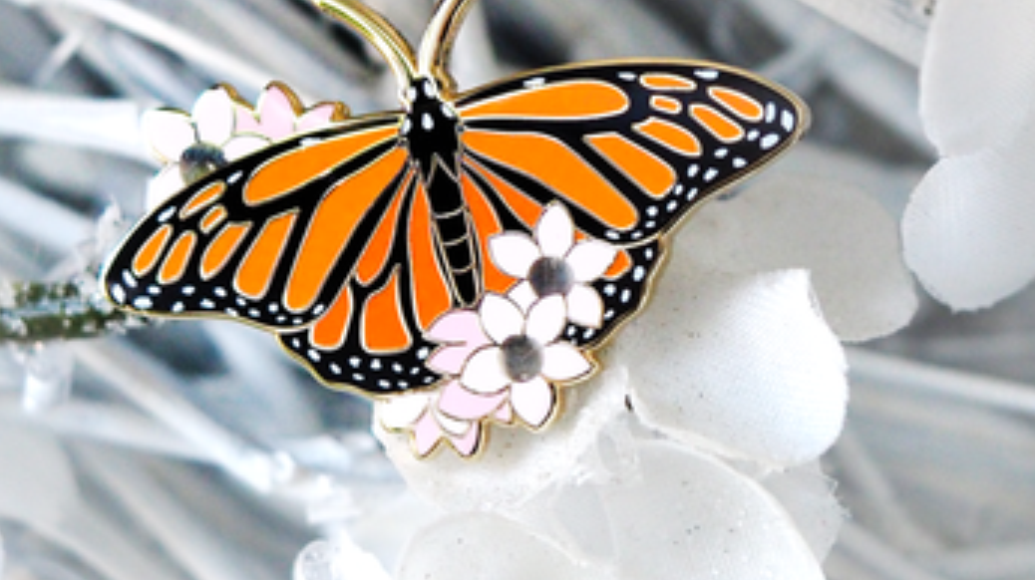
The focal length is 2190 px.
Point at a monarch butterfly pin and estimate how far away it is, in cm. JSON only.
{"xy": [450, 219], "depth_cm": 12.7}
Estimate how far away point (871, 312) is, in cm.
13.6
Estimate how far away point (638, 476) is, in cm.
13.1
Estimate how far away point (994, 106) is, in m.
0.122
